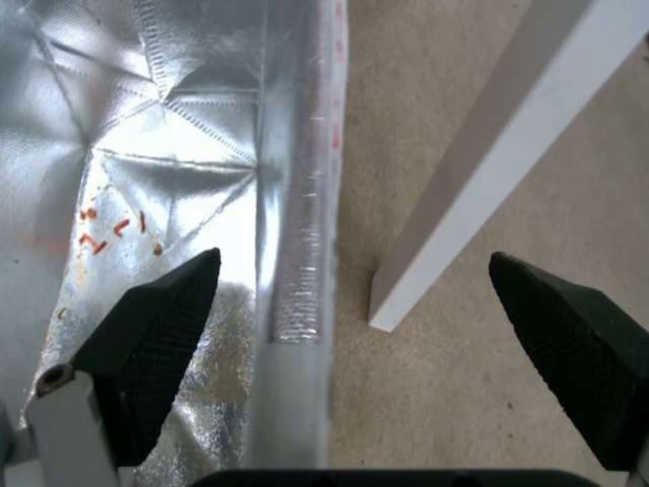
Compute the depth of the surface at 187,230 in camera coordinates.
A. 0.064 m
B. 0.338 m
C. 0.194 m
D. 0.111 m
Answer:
B
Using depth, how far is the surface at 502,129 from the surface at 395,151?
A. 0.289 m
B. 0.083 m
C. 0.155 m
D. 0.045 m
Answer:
A
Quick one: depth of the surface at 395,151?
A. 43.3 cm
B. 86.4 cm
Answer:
A
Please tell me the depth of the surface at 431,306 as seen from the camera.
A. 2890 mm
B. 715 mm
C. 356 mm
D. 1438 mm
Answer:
C
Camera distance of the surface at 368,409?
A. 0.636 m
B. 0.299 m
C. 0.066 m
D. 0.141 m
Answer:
B
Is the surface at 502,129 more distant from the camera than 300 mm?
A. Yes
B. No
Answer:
B
